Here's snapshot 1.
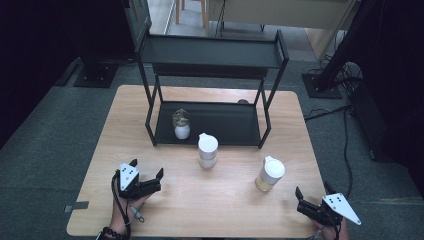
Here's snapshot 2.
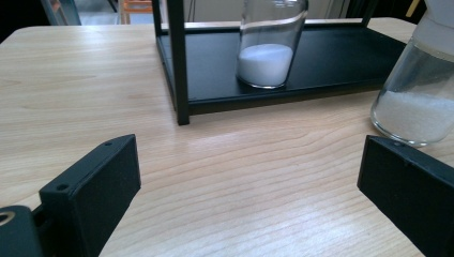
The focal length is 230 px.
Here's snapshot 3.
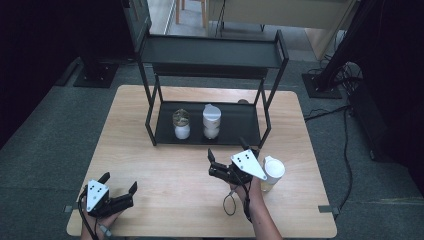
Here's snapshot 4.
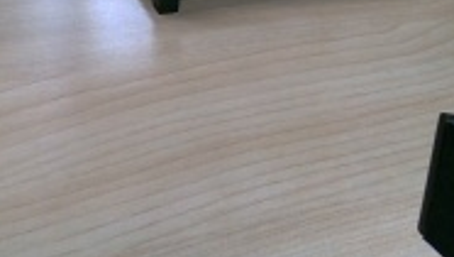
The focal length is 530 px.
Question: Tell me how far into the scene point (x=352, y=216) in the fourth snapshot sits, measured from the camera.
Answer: 17.7 cm

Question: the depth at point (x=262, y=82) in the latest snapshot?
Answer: 22.2 cm

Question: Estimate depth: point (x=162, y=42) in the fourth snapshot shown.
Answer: 23.3 cm

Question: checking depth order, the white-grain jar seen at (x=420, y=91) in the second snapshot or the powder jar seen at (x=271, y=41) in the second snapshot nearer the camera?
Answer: the white-grain jar

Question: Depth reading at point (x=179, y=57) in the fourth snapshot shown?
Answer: 22.6 cm

